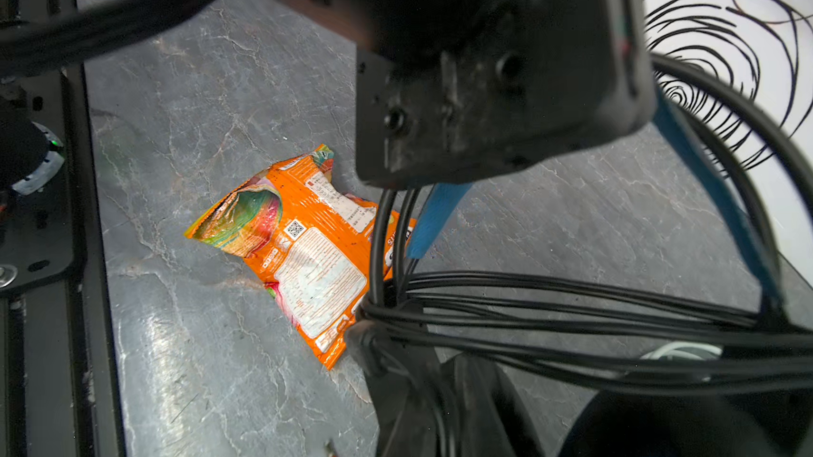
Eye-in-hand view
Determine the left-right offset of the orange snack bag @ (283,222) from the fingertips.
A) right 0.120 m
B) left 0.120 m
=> B
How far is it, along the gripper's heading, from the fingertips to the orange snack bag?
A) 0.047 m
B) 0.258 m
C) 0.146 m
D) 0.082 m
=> C
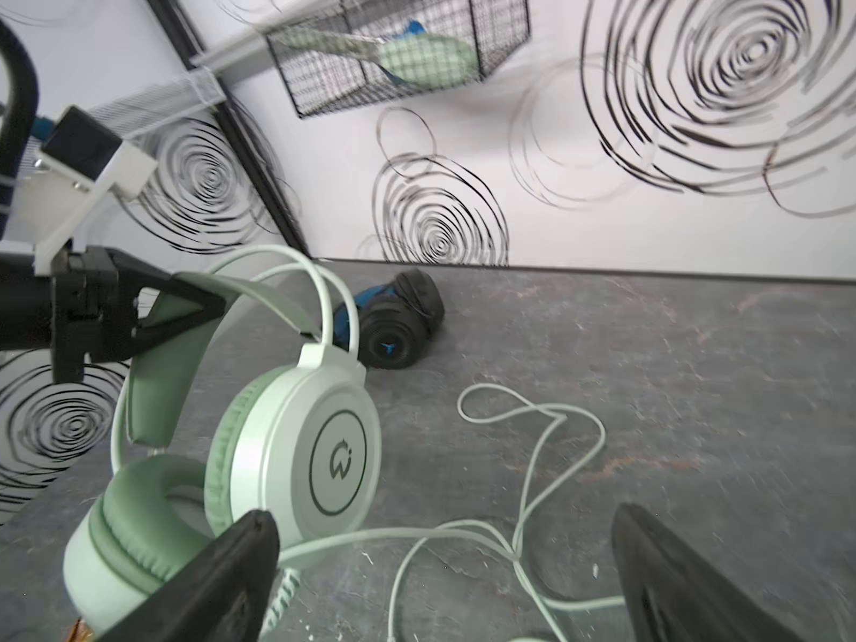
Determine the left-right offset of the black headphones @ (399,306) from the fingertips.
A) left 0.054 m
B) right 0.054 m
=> A
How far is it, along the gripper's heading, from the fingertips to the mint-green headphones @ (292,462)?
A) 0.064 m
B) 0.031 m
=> A
